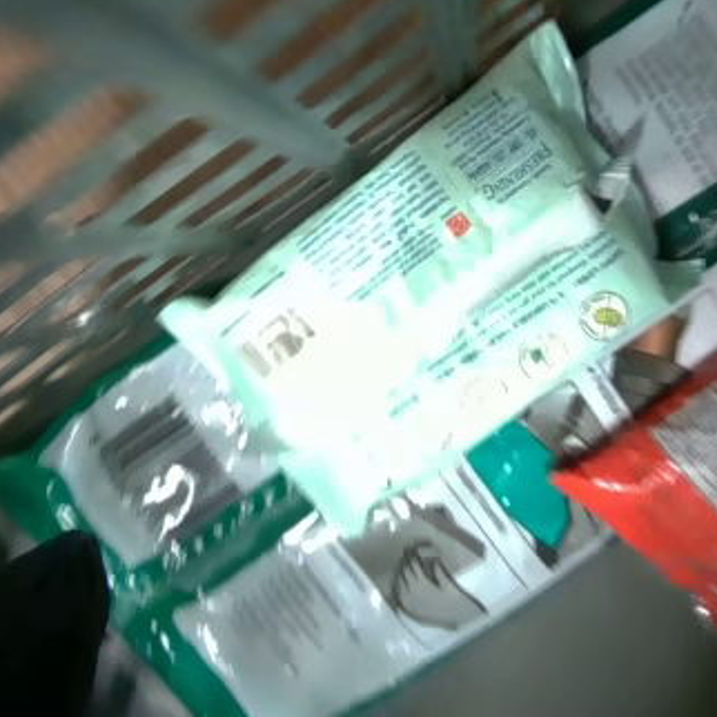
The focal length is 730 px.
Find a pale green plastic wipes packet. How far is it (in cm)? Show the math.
Location: (457, 283)
Edges: (265, 425), (605, 169)
Span in the image = √((605 − 265)² + (425 − 169)²) = 426 px
Actual span ≈ 11.9 cm
Distance from the camera = focal length × actual span ÷ span in the image = 730 × 11.9 ÷ 426 = 20.4 cm
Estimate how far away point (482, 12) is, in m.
0.140
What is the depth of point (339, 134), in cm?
15.7
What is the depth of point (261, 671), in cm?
23.3
